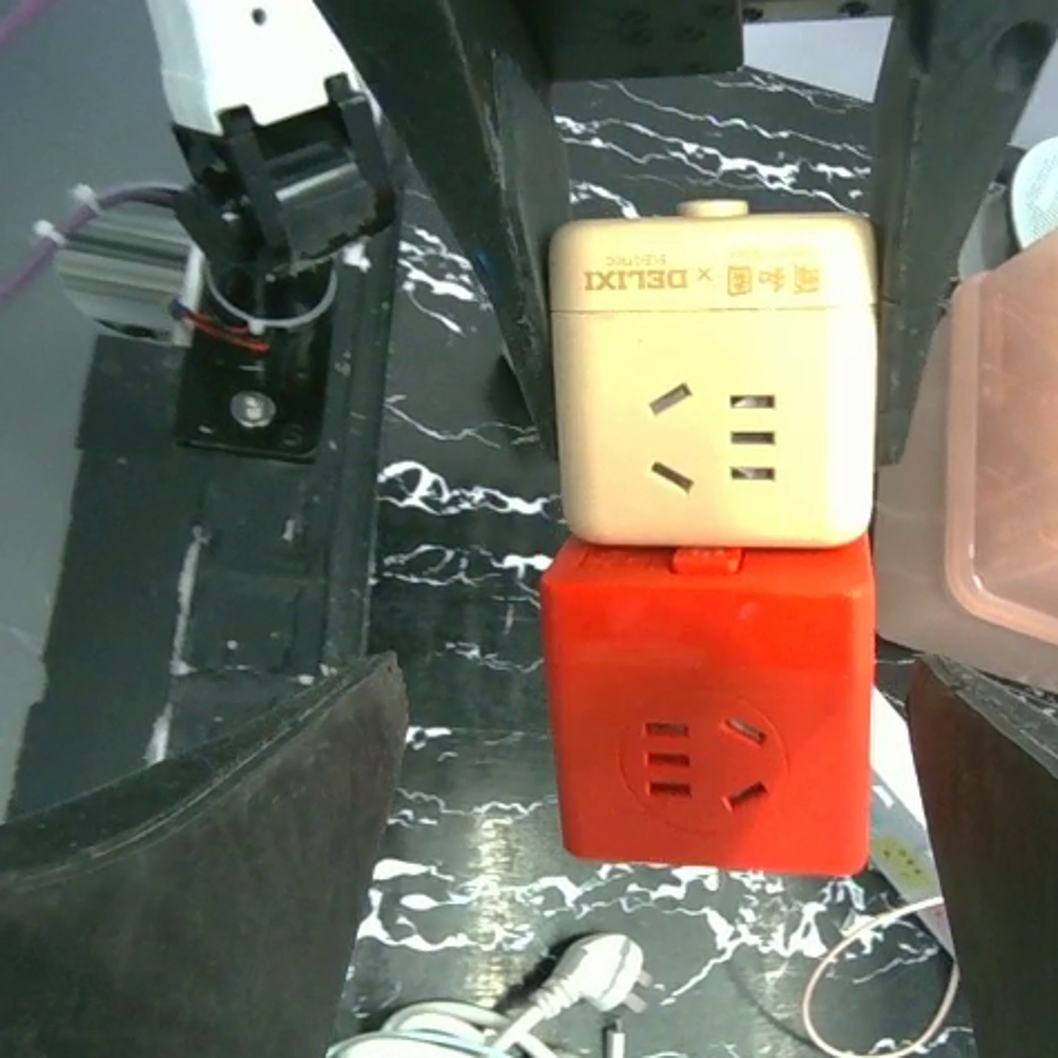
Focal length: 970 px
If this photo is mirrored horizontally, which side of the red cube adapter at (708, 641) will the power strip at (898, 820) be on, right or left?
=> left
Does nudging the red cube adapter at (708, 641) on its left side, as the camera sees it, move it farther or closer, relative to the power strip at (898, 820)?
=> closer
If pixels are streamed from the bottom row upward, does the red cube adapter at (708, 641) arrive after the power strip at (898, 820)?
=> yes
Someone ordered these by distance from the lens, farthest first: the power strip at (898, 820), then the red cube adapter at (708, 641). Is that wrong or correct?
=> correct
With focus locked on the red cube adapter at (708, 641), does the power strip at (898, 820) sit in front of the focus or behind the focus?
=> behind the focus
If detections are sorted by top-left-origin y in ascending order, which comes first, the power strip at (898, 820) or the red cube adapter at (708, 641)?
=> the red cube adapter
